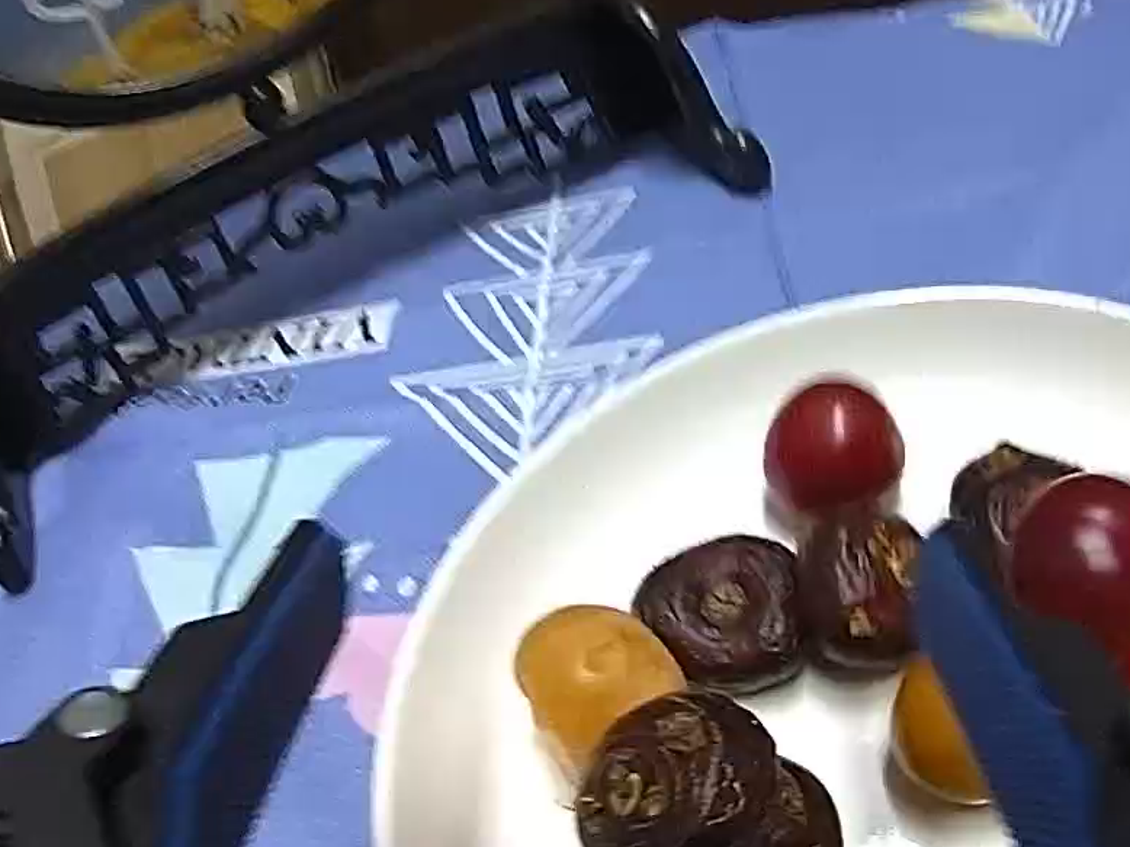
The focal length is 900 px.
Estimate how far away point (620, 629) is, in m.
0.18
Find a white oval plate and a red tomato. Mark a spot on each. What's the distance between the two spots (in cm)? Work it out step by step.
White oval plate: at (1088, 381), depth ≈ 23.5 cm
Red tomato: at (830, 448), depth ≈ 21.7 cm
Offset in the image plane ≈ 8.5 cm
Depth offset = 23.5 - 21.7 = 1.8 cm
Distance = √(offset in the image plane² + depth offset²) = √(8.5² + 1.8²) = 8.7 cm
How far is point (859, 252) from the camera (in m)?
0.35
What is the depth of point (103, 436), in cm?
35.7
